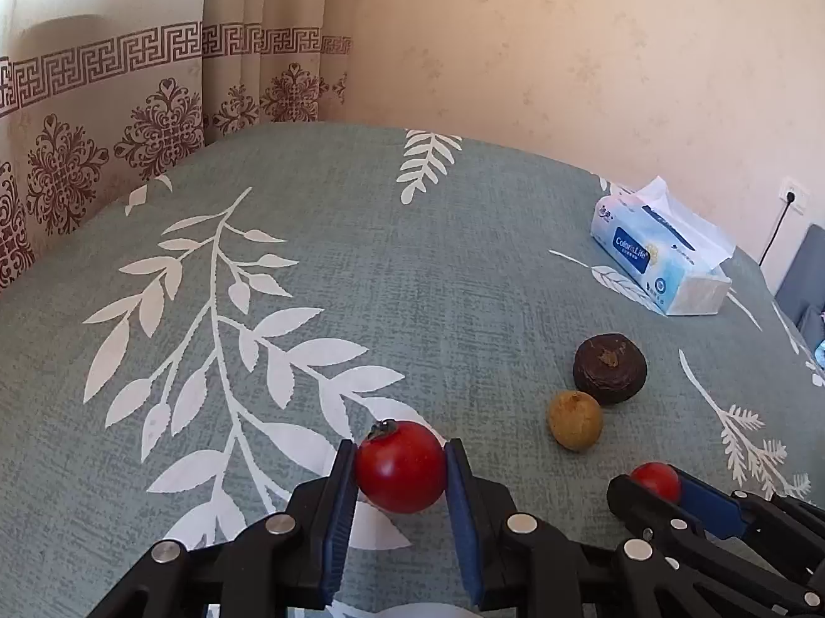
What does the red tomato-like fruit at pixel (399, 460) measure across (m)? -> 0.027 m
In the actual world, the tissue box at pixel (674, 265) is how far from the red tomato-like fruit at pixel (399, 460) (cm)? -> 26.7 cm
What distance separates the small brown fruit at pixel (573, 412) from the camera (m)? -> 0.158 m
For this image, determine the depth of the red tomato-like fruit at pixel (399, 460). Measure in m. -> 0.108 m
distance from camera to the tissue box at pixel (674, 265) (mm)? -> 238 mm
